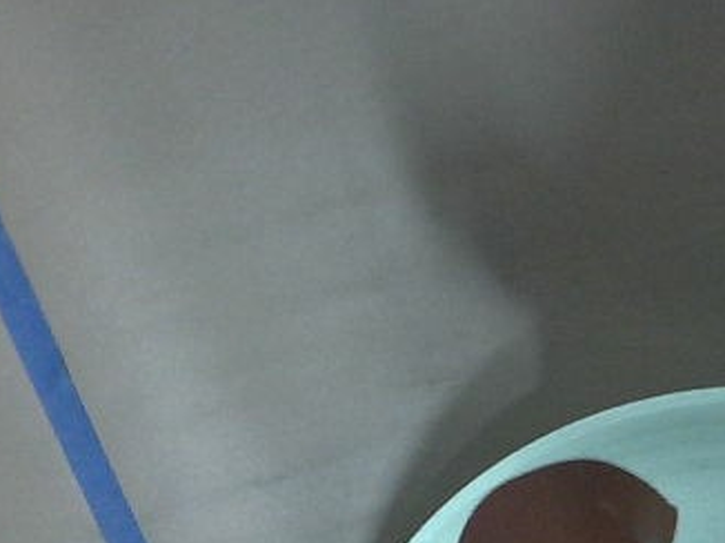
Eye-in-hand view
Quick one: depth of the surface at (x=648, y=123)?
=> 22.7 centimetres.
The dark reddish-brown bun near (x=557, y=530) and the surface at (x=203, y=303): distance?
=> 12.3 centimetres.
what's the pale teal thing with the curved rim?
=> it looks like a dish, maybe a bowl or plate.
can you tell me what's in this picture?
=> a greyish surface with soft shadows, a blue strip on the left, and part of a pale teal dish holding something rounded and dark brown at the lower right.
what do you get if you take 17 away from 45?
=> 28
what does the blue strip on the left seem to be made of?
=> it looks like it's made of adhesive tape.
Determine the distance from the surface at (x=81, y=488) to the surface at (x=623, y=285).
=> 14.6 centimetres.
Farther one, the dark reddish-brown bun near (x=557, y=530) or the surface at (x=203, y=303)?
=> The surface at (x=203, y=303).
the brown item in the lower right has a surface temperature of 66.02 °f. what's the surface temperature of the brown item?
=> it's 66.02 °f.
